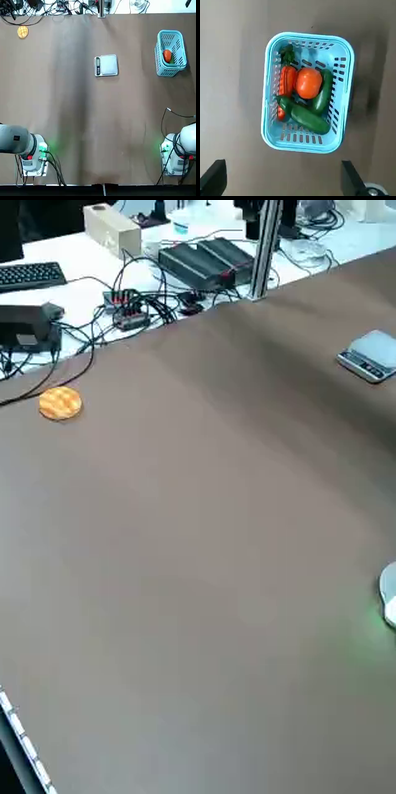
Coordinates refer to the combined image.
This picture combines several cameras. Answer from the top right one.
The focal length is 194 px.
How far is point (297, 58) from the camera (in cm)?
58.0
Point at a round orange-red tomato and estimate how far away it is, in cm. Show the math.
Position in the image: (308, 82)
Opposite edges: (304, 99), (312, 68)
Span in the image = sqrt((312 - 304)^2 + (99 - 68)^2) = 32 px
Real span: about 8.8 cm
Depth = focal length * real span / span in the image = 194 * 8.8 / 32 = 53.4 cm
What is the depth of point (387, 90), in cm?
59.3
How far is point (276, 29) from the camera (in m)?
0.57
